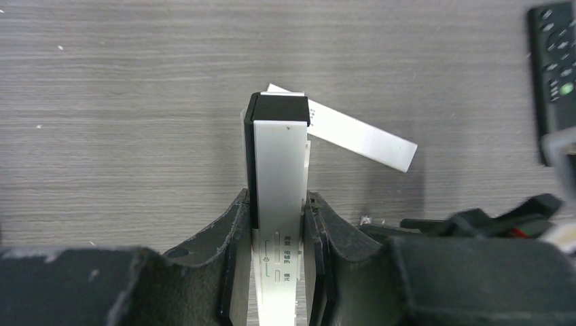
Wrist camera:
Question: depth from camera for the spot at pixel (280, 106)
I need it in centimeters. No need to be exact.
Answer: 10 cm

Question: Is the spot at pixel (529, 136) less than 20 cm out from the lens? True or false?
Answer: false

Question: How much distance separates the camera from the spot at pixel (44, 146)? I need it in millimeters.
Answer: 263 mm

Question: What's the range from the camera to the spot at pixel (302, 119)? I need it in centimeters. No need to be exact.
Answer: 10 cm

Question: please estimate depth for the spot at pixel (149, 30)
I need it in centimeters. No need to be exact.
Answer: 26 cm

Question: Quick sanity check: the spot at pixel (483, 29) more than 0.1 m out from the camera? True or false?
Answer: true

